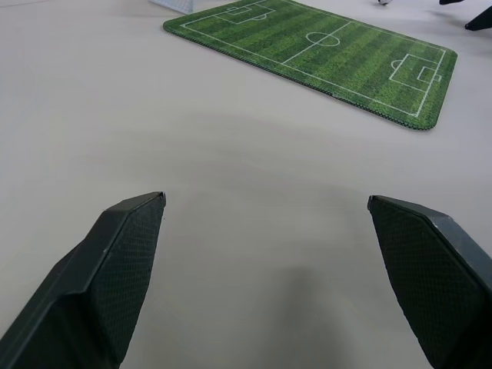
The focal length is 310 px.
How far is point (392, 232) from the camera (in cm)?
8.7
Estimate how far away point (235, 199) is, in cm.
13.0
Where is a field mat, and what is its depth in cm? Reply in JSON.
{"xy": [322, 55], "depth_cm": 26.0}
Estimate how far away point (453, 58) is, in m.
0.298
